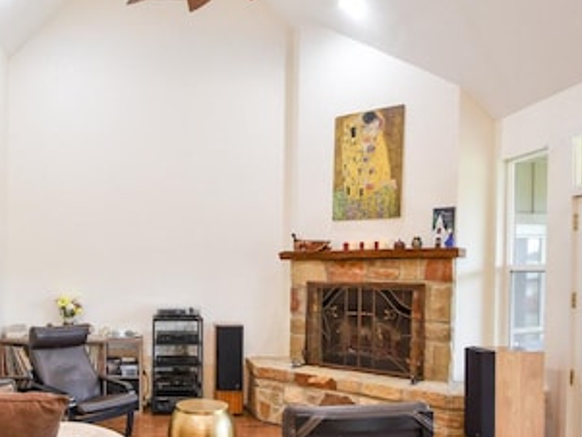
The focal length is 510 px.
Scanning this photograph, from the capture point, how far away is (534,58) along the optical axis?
4.35 m

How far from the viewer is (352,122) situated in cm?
551

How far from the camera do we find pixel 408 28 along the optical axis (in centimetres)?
491

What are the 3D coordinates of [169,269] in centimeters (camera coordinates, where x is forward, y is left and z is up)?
(533, 133, -55)

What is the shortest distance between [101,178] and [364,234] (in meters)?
2.77

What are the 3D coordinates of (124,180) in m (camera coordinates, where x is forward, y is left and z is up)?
(5.32, 1.81, 0.42)

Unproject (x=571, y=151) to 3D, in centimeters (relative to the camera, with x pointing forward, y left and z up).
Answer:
(423, -186, 42)

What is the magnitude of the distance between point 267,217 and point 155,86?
6.17 feet

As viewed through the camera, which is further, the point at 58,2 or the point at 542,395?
the point at 58,2

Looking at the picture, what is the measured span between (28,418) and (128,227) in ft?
12.0

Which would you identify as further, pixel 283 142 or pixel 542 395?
pixel 283 142

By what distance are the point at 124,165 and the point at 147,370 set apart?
7.32 feet

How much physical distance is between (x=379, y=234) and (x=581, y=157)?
1.64 m

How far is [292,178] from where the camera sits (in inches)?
222

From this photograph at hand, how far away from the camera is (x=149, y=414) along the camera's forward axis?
4.77m

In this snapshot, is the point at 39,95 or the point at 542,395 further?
the point at 39,95

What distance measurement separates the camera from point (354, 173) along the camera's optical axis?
5441 millimetres

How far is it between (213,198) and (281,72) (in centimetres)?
155

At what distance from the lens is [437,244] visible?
4888mm

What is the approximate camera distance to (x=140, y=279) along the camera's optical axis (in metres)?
5.22

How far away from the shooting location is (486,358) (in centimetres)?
393
